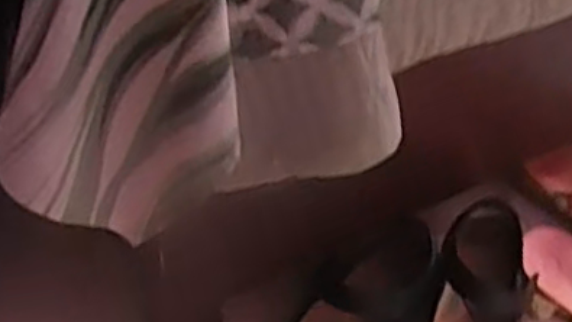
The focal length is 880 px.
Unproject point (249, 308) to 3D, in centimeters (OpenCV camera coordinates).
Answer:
(-3.1, 12.6, 74.5)

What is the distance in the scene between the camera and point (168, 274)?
0.757 meters

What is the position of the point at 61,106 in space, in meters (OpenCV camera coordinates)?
(-0.117, -0.028, 0.457)

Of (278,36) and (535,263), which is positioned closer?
(278,36)

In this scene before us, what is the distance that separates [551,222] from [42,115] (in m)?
0.560

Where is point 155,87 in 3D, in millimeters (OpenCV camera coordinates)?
(-69, -38, 462)

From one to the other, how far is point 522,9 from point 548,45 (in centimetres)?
19.5

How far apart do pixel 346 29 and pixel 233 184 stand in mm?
121

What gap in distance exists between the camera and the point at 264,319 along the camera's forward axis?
743 millimetres

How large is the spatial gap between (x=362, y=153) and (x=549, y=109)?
38.1 centimetres

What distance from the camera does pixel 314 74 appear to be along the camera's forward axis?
489 mm

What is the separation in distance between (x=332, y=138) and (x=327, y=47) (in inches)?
2.29

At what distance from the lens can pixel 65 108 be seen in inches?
18.04

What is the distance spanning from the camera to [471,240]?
2.612 ft

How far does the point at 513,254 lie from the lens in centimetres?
77.9

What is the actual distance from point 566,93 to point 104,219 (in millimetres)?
511

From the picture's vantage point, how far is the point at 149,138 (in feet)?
1.578

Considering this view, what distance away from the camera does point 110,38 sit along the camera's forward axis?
448mm

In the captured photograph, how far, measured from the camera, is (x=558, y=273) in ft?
2.761
